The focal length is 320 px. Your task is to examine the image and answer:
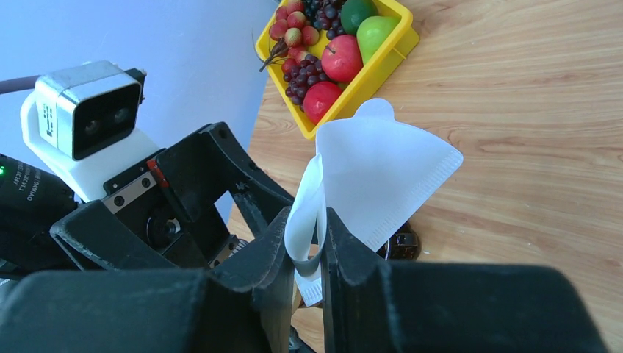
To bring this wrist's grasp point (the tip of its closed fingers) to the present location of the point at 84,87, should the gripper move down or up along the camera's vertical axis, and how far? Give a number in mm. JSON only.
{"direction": "up", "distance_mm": 60}

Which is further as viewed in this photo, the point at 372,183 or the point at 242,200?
the point at 242,200

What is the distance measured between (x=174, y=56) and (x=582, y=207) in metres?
0.76

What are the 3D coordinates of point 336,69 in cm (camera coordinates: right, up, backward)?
(4.7, 17.5, -52.4)

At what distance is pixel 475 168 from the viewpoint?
38.6cm

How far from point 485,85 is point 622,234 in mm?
212

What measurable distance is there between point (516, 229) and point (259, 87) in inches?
27.22

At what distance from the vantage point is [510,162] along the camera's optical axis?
35.9cm

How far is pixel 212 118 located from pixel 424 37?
0.52 m

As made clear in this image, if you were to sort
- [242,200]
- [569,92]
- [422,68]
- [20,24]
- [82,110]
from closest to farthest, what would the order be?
[82,110] < [242,200] < [569,92] < [422,68] < [20,24]

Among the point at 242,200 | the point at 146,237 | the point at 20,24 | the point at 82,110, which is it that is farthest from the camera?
the point at 20,24

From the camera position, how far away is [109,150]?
180 mm

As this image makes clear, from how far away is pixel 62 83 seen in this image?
145mm

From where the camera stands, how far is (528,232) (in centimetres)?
33.2

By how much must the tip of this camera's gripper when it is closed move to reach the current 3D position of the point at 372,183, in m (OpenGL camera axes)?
(0.040, 0.013, -0.017)

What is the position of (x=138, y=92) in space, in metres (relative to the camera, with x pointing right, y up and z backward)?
(-0.096, 0.046, -0.177)

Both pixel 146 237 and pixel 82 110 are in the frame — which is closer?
pixel 82 110

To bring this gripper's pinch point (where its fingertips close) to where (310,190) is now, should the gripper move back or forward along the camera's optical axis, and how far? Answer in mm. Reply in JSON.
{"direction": "back", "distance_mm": 21}

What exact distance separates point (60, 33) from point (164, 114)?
0.23 meters

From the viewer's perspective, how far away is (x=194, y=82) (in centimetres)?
74.2

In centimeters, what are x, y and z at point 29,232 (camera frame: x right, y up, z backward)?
(-17.1, -3.5, -19.1)

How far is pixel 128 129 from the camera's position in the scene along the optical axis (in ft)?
0.62

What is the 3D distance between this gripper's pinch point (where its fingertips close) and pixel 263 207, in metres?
0.08

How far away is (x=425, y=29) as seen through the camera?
1.596 ft

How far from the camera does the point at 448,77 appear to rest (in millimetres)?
439

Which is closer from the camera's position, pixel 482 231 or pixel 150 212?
pixel 150 212

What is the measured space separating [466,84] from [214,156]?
35.5 cm
